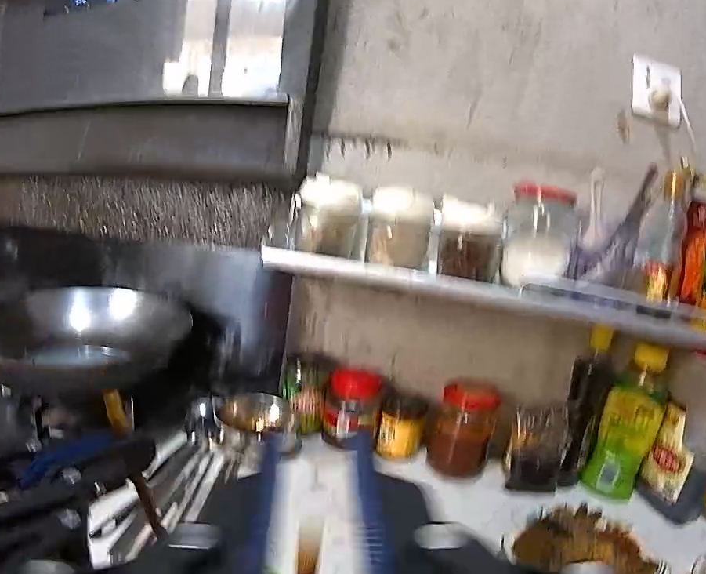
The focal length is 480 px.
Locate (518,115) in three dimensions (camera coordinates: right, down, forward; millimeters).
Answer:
(242, -249, 642)

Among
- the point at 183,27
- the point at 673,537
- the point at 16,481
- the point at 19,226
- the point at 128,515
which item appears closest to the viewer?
the point at 16,481

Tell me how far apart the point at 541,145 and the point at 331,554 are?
0.604 meters

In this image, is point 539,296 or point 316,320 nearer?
point 539,296

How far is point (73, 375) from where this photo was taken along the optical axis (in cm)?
48.6

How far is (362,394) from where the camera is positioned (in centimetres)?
68.8

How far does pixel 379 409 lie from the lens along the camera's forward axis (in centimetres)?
70.0

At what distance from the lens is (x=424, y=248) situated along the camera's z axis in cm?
61.4

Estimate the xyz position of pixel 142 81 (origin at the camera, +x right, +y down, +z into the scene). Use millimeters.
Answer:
(-331, -340, 677)

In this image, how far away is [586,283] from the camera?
22.10 inches

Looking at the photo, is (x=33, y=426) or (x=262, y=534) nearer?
(x=262, y=534)

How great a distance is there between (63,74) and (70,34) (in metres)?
0.078

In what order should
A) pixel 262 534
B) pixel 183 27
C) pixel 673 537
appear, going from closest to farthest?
pixel 262 534, pixel 673 537, pixel 183 27

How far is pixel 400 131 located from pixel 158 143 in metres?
0.383

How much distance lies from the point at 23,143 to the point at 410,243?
0.772 meters

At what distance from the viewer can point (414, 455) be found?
70.1 centimetres

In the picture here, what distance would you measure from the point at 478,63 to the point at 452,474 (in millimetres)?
598

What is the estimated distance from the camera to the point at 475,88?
64.7 centimetres

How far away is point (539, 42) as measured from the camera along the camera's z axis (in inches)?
24.19

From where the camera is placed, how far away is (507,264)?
593 millimetres

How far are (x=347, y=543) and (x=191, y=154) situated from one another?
0.597 m

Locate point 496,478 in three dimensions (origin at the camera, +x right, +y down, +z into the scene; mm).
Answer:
(222, 285, 670)

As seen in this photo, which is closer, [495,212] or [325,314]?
[495,212]
